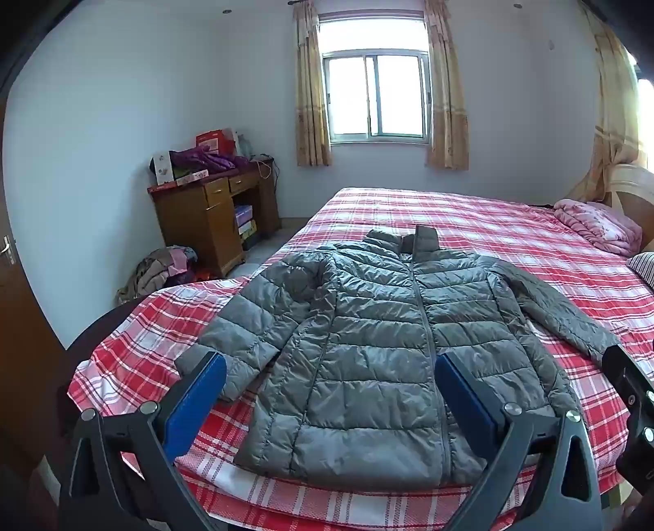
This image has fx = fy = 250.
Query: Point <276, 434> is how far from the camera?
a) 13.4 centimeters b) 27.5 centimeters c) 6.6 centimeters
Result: b
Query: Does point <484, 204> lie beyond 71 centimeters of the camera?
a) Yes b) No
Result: a
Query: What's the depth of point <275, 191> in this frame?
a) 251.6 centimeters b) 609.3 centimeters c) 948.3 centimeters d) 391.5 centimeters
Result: a
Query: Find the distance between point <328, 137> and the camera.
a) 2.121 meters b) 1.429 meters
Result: a
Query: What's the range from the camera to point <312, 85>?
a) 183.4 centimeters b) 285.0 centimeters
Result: a
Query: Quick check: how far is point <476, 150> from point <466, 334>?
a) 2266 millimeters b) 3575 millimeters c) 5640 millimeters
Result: a
